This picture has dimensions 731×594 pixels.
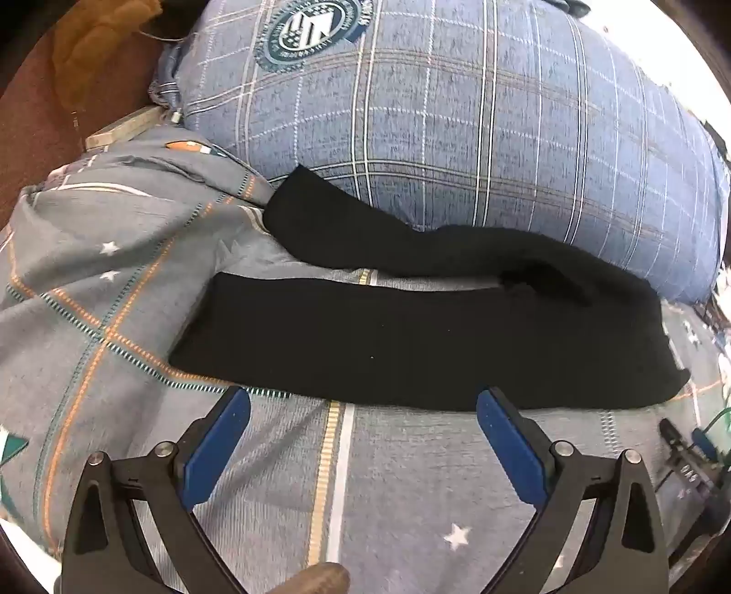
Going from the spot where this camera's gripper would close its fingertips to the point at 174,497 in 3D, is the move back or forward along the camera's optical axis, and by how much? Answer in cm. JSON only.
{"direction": "back", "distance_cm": 8.6}

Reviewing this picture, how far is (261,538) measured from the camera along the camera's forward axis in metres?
0.118

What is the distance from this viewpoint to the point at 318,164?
0.969ft

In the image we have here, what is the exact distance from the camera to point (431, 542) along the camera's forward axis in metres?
0.122

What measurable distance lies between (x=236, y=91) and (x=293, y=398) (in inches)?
14.56

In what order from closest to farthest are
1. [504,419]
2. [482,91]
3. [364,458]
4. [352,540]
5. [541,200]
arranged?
1. [504,419]
2. [352,540]
3. [364,458]
4. [482,91]
5. [541,200]

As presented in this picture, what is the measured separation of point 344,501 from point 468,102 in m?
0.405

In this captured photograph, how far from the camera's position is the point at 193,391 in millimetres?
181

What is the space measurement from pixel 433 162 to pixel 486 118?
0.309ft

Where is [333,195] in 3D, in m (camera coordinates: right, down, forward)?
(-0.035, -0.126, 0.302)

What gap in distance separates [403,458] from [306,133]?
33.7cm

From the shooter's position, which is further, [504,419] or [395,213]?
[395,213]

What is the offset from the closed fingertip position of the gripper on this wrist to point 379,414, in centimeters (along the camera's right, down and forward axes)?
(1.1, 4.0, 5.6)

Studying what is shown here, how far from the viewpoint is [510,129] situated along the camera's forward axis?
261 mm

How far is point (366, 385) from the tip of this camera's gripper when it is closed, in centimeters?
7.0

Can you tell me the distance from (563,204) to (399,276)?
253 millimetres

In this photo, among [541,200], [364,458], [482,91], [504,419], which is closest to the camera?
[504,419]

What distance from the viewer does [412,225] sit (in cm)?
32.1

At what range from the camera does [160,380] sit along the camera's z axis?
0.559 feet

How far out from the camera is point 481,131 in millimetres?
267

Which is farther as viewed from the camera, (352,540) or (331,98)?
(331,98)

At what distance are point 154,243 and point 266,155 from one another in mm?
174

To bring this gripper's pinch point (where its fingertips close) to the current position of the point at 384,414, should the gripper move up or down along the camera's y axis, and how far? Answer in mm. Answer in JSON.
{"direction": "down", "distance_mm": 41}

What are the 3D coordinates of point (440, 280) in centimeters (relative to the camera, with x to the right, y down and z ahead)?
(7.4, -2.6, 26.8)

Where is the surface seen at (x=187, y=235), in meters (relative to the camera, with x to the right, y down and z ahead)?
(-0.173, -0.070, 0.230)

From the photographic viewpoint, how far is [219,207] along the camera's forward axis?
26.9cm

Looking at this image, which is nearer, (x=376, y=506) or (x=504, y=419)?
(x=504, y=419)
